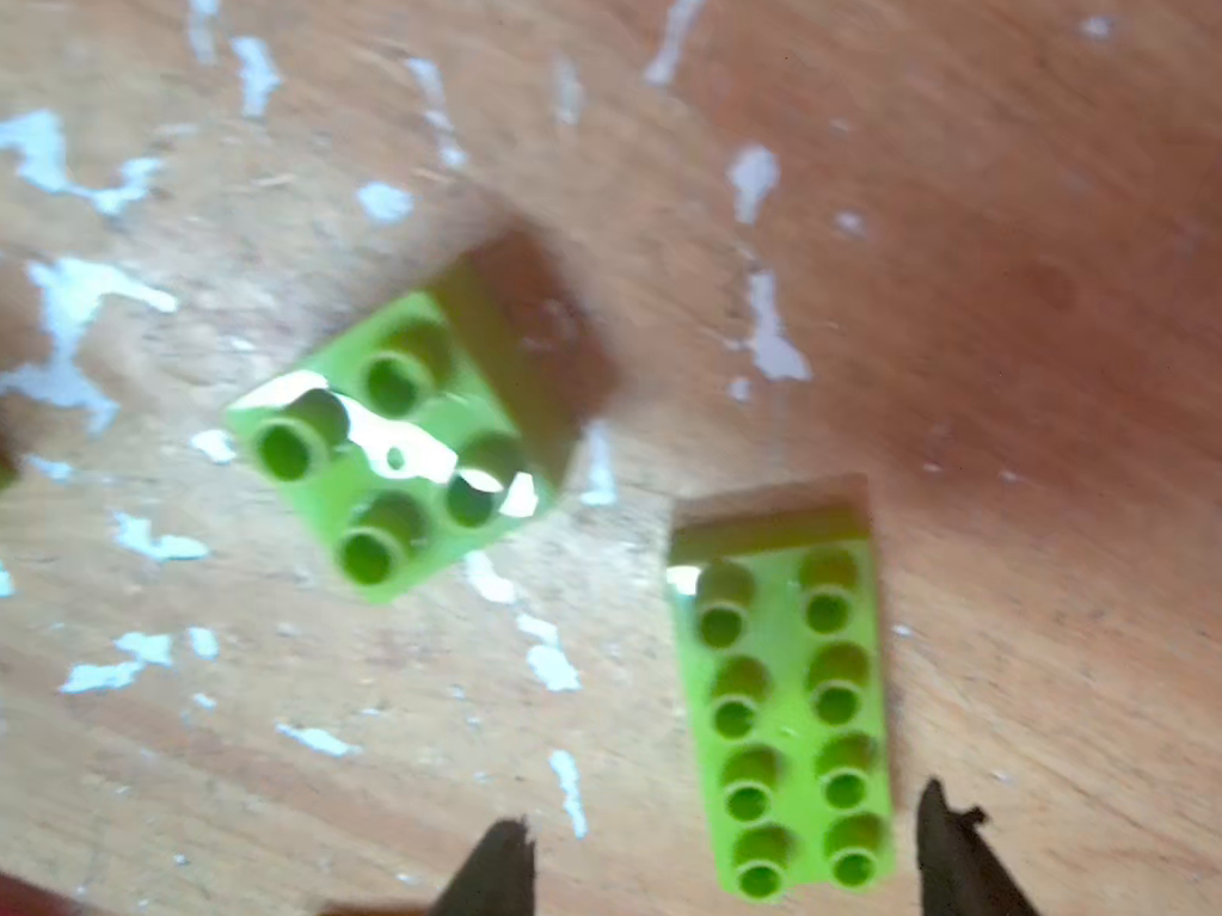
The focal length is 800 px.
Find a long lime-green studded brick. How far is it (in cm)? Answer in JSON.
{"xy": [786, 709], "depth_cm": 13.1}
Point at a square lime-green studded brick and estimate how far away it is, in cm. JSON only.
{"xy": [401, 437], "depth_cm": 10.3}
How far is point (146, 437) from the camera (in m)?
0.123
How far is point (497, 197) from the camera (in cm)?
11.3
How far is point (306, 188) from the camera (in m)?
0.112
